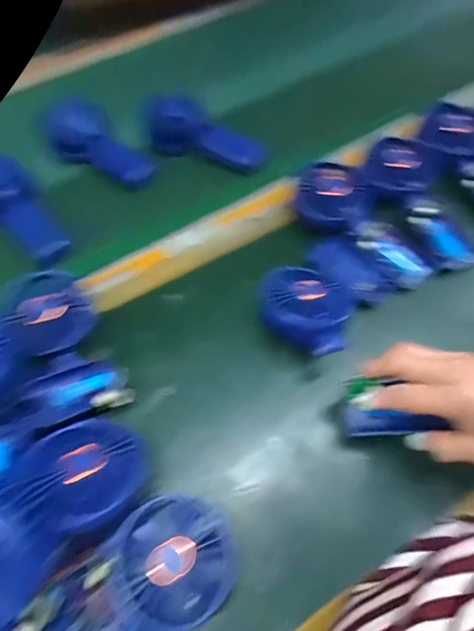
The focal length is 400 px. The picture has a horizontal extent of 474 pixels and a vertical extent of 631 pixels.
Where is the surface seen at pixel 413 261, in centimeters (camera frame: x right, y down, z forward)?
(19.6, -6.0, 44.3)

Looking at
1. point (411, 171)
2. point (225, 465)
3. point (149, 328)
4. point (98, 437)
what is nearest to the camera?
point (98, 437)

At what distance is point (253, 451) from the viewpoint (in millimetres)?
375

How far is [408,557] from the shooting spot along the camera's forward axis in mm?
279

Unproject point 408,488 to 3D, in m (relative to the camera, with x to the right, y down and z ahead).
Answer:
(0.150, 0.151, 0.350)

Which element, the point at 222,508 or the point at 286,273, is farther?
the point at 286,273

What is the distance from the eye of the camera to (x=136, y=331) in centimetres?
41.2

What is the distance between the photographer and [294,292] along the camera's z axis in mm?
376

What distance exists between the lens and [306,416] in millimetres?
382

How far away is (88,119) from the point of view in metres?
0.56

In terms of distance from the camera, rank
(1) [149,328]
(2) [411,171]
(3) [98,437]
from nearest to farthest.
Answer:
(3) [98,437], (1) [149,328], (2) [411,171]

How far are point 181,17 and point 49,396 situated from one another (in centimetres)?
100.7

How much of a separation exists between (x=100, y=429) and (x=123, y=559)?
0.323 feet

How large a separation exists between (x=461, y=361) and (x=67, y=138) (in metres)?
0.56

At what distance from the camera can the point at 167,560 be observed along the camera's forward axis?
0.945ft

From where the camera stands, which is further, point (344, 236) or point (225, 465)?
point (344, 236)

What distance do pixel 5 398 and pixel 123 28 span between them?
1.09 metres

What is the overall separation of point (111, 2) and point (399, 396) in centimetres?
118.0

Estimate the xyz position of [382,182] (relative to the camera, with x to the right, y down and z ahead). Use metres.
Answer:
(0.167, -0.153, 0.460)

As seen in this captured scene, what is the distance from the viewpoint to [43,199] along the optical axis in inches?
20.89

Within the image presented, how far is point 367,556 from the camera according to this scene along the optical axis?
1.130 ft

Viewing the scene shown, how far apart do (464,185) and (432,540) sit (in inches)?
15.78

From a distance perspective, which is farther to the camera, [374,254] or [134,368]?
[374,254]
